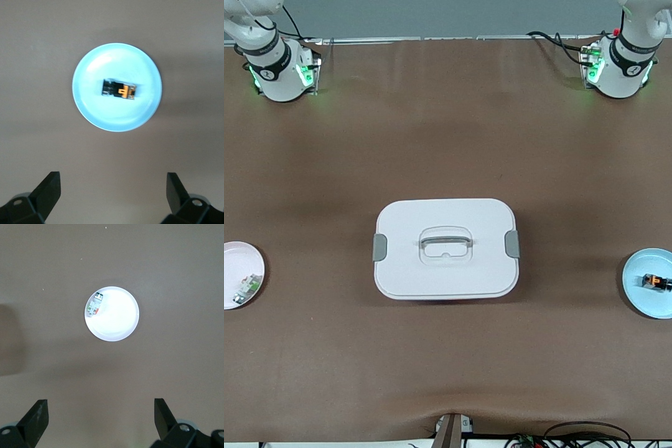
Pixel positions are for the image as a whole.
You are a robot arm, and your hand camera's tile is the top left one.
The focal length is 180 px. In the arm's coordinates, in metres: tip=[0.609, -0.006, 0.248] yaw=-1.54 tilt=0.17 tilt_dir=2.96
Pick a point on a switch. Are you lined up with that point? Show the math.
Switch: at (120, 89)
Going straight down, the gripper lands at: (123, 113)
Gap right in the image ≈ -0.005 m
Gap up in the image ≈ 0.059 m
Image right, in the arm's axes = (cos(yaw), sin(yaw)) = (cos(-1.54), sin(-1.54)) = (0.031, -1.000)
Image up, in the arm's axes = (-sin(yaw), cos(yaw)) = (1.000, 0.031)
Move = gap right × image right + gap up × image up = -0.005 × (0.031, -1.000) + 0.059 × (1.000, 0.031) = (0.059, 0.007) m
New position = tip + move = (0.609, -0.006) + (0.059, 0.007) = (0.668, 0.001) m
Distance to move = √(0.059² + 0.007²) = 0.059 m
Lined up (within 0.02 m)? 0.059 ≥ 0.02, so no
